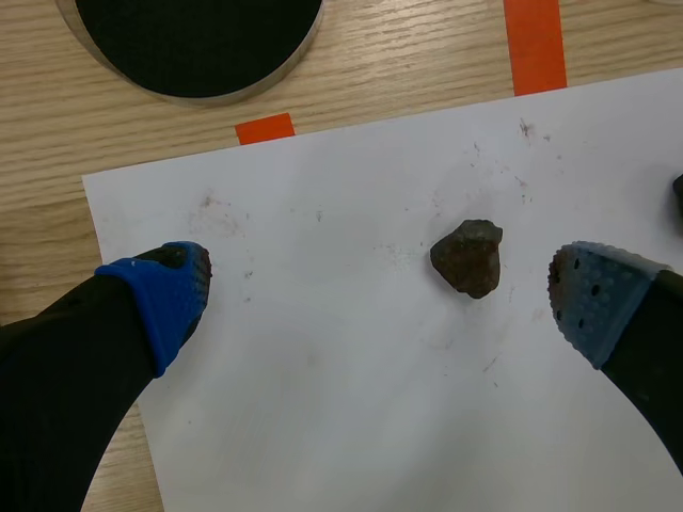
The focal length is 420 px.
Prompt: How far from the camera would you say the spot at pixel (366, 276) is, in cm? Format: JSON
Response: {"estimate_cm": 15.9}

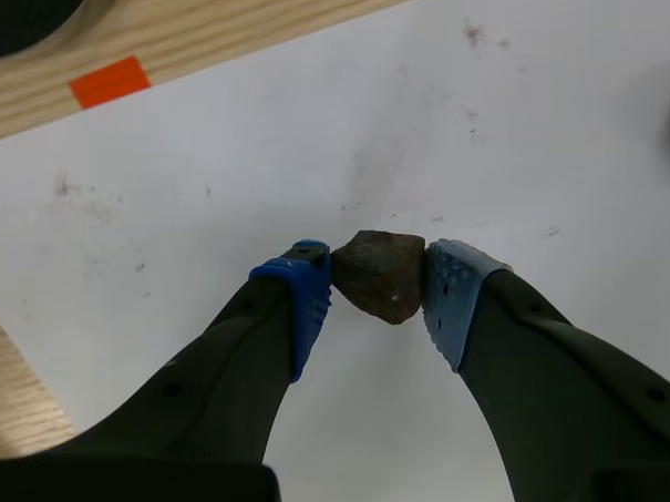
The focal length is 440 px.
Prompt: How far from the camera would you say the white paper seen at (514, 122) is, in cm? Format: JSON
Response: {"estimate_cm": 12.3}

